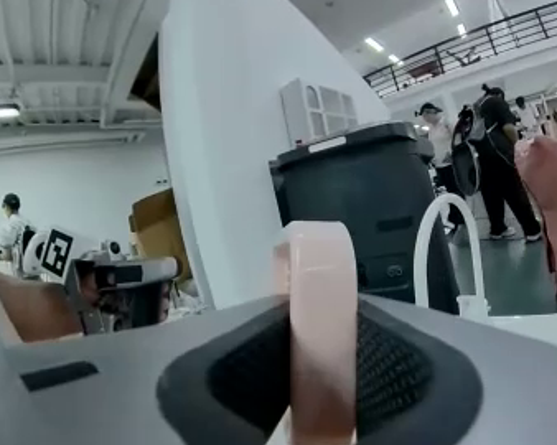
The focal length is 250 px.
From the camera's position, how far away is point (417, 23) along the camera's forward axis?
398.9 centimetres

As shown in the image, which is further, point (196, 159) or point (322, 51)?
point (322, 51)

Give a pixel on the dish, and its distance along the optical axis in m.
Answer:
[318,271], 0.096 m

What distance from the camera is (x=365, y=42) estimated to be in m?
4.832

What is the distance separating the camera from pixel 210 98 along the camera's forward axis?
29.48 inches

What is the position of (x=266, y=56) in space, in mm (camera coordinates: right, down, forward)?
(-166, -1492, 1977)

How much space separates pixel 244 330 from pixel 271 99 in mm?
2209

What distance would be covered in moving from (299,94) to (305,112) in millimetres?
187

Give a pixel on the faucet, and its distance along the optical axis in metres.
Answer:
(424, 252), 0.276 metres

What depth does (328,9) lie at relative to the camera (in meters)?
4.118

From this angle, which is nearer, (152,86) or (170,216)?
(170,216)

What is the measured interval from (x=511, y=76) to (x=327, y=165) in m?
5.810

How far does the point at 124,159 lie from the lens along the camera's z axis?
3436mm

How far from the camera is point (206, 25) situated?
725 millimetres

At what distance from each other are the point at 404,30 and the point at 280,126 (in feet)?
16.891

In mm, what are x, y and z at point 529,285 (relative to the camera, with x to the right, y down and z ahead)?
(1410, 460, 1023)

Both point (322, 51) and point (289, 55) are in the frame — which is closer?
point (289, 55)

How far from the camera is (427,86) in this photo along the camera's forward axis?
4.352 metres

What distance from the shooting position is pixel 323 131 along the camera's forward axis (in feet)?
7.196
